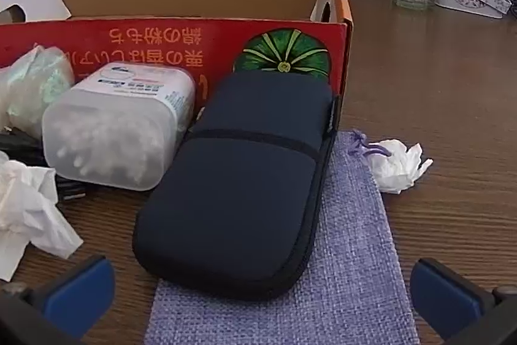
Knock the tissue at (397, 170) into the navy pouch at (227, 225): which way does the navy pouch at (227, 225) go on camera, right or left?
left

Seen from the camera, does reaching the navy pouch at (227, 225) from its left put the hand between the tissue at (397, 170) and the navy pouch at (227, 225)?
no

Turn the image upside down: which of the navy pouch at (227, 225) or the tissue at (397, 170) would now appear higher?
the navy pouch

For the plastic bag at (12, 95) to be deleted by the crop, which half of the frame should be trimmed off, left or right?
left

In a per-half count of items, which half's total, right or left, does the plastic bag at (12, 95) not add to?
right

